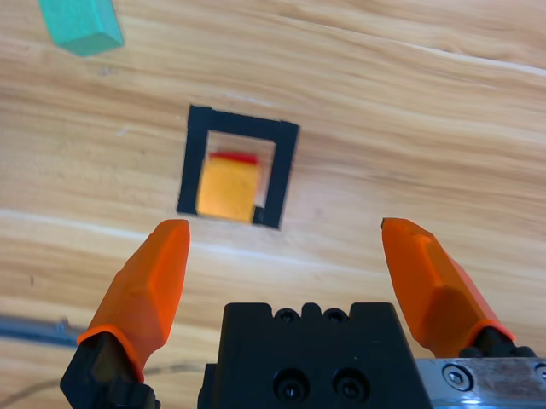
depth from camera for the spot at pixel (x=40, y=33)
Answer in m.
0.290
Tell me the distance between the spot at pixel (x=402, y=263) and the spot at pixel (x=182, y=360). Answer in m.
0.311
Is the spot at pixel (x=182, y=360) nearer to the point the photo was taken from than the spot at pixel (x=472, y=34)?
No.
